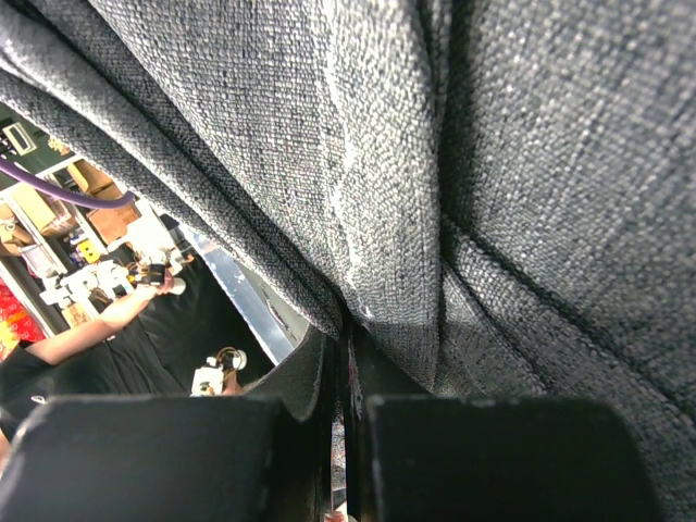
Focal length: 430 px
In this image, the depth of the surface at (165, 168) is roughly 100 mm.
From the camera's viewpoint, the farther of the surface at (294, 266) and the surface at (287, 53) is the surface at (294, 266).
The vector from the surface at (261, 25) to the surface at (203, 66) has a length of 15 mm.
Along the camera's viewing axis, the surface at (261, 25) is 80 mm out.
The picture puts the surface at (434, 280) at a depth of 96 mm.
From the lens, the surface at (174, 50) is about 84 mm away.
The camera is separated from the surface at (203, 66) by 85 mm.
